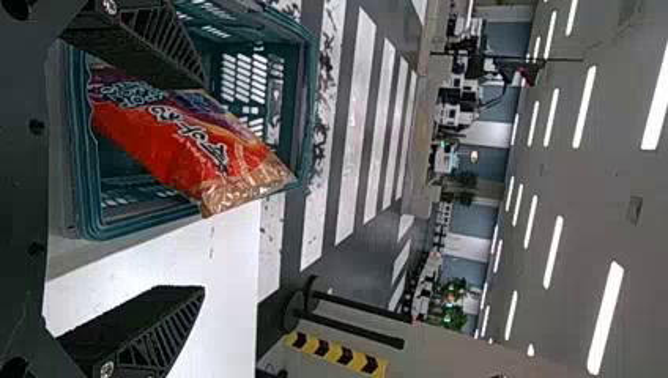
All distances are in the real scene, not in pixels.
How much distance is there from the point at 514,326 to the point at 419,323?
221.99 inches

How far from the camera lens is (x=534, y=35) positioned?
1106.9 cm

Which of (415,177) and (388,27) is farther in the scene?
(415,177)

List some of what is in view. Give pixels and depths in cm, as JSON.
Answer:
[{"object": "crate", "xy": [309, 87], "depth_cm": 44.2}]

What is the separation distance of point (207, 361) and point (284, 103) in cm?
46.4

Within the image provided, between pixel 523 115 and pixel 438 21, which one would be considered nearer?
pixel 438 21

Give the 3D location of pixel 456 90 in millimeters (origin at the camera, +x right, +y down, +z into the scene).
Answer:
(3017, -2403, 8432)

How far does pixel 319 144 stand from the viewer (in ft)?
8.788

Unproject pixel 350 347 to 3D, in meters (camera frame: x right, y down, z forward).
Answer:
(0.123, 1.208, 2.567)

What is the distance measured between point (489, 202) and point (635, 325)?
34.402 feet

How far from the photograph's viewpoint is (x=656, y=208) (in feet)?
9.673

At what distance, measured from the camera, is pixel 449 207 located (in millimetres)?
13243

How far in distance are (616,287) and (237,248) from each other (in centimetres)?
411.6

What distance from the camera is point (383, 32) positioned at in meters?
3.786

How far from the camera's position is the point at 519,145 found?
11250mm

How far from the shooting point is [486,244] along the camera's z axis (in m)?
13.060

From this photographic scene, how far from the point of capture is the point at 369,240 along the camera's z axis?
15.257 feet

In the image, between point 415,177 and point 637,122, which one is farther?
point 415,177
